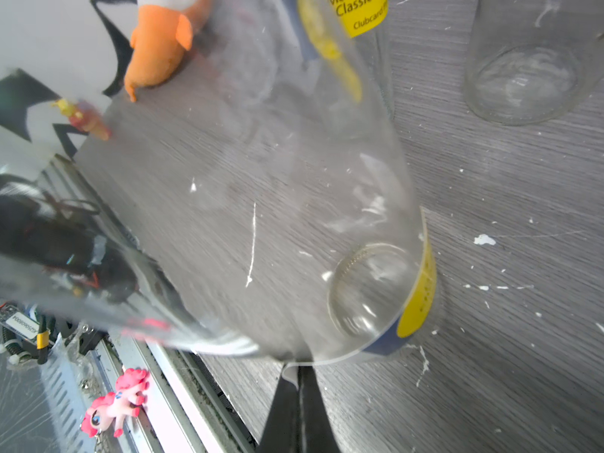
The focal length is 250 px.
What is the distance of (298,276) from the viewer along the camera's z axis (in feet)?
0.66

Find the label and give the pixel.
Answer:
(419, 297)

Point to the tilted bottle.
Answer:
(285, 176)

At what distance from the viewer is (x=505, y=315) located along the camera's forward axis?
5.59 inches

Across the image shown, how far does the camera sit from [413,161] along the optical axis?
0.19 metres

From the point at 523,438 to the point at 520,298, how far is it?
0.208ft

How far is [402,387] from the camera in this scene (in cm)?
14.9

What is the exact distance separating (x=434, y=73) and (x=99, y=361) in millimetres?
397

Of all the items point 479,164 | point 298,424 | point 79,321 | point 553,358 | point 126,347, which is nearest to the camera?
point 298,424

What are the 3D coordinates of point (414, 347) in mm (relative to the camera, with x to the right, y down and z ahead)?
(68, 69, 153)

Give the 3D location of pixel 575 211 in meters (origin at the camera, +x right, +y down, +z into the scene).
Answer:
(0.155, -0.008, 0.145)

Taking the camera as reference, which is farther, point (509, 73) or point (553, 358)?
point (509, 73)

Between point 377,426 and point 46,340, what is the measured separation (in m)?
0.34

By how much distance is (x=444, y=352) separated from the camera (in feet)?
0.48

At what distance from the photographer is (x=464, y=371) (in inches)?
5.55

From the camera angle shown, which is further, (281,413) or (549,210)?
(549,210)

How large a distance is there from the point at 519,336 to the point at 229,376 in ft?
0.63

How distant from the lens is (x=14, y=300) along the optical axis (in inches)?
10.29

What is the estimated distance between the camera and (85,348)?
0.26 metres
